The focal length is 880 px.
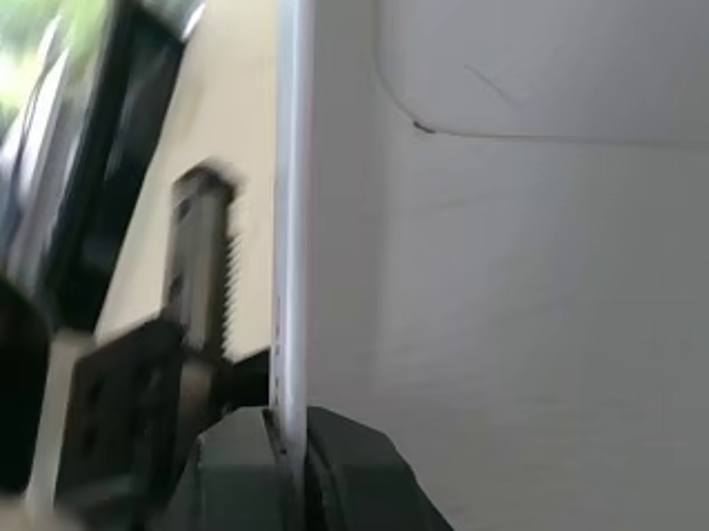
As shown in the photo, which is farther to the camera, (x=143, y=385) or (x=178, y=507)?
(x=143, y=385)

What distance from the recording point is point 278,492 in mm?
72

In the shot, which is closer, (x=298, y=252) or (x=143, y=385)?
(x=298, y=252)

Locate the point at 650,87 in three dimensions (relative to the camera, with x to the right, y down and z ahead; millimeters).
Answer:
(38, -23, 126)

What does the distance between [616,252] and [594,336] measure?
1.2 cm

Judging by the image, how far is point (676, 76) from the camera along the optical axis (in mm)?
128

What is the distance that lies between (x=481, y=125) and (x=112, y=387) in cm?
7.7

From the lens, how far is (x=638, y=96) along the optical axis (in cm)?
12.6

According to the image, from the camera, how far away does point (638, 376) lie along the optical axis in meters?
0.119

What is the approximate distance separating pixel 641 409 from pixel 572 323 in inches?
0.55

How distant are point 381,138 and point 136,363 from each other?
0.061m

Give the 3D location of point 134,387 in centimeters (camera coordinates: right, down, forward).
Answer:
(-3.8, 2.1, 14.6)

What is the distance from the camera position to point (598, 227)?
0.122 meters

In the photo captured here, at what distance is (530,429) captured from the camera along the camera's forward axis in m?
0.112

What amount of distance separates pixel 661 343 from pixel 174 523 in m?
0.075

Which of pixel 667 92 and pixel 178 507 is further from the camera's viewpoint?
pixel 667 92

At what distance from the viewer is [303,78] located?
95 millimetres

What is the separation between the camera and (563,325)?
118mm

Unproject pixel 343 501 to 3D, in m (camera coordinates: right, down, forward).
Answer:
(-0.001, 0.019, 0.072)

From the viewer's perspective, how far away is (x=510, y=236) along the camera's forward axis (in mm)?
118

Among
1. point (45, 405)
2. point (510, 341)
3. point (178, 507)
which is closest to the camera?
point (178, 507)

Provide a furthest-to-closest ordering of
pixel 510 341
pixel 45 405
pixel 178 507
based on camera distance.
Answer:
pixel 45 405 → pixel 510 341 → pixel 178 507
